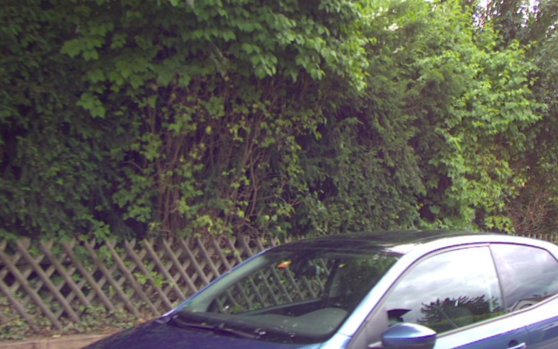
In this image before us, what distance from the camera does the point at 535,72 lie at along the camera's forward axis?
10315 mm

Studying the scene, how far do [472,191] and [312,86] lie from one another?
343 centimetres

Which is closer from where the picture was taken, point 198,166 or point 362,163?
point 198,166

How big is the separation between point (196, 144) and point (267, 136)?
734mm

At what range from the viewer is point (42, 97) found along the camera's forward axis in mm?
5700

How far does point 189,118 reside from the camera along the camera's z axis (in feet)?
22.9

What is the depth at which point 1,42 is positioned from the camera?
5.33 metres

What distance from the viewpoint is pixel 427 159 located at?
382 inches

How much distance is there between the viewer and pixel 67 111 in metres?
5.85

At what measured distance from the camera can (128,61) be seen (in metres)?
5.92

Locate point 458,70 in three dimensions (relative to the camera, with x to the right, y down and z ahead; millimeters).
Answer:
(2306, -1279, 8900)

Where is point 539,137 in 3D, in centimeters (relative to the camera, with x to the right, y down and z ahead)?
(436, -59, 1155)

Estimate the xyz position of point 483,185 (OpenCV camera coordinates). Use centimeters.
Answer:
(300, 16, 1006)

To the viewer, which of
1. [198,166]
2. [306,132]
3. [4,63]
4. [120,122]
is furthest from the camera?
[306,132]

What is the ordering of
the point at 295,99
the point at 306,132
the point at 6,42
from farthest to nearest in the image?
the point at 306,132
the point at 295,99
the point at 6,42

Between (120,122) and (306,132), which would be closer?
(120,122)

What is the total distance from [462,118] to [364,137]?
1.76m

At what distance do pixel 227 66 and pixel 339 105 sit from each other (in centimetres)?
193

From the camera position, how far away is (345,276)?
15.8 feet

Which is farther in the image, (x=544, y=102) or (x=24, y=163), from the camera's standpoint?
(x=544, y=102)

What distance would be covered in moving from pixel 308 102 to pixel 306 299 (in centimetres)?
326

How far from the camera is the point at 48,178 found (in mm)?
5749

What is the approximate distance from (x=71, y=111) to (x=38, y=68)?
2.08 ft
